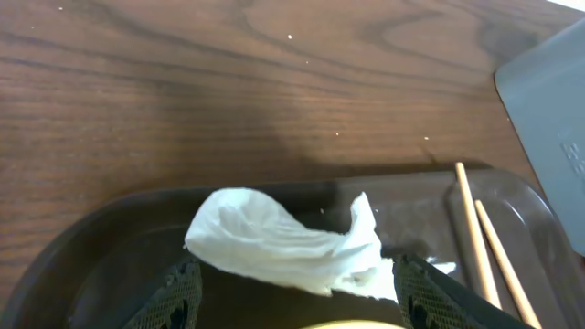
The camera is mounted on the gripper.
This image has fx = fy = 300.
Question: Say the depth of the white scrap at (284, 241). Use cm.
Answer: The camera is 13 cm from the white scrap at (284, 241).

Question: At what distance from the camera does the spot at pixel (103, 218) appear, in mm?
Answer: I'd say 110 mm.

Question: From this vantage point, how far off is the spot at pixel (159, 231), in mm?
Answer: Somewhere near 125 mm.

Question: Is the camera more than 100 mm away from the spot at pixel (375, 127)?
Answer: Yes.

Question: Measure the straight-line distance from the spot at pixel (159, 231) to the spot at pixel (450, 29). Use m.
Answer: Straight line: 0.29 m.

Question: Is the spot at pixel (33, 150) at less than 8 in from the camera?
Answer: Yes.

